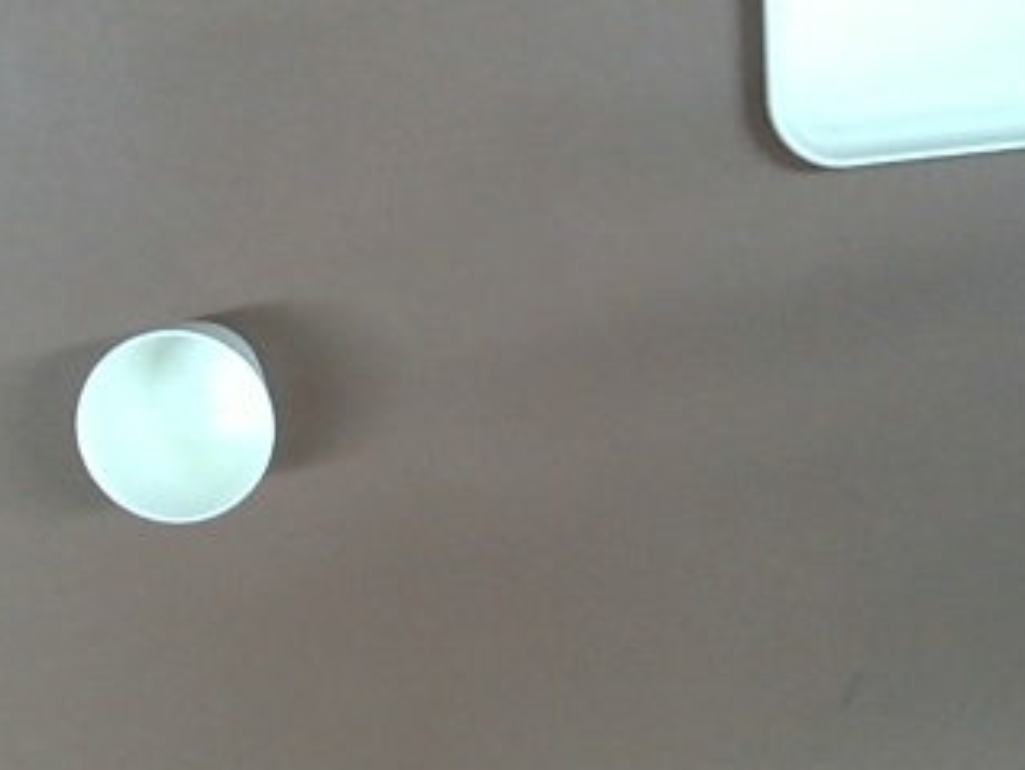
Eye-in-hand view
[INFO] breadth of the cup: 8 cm
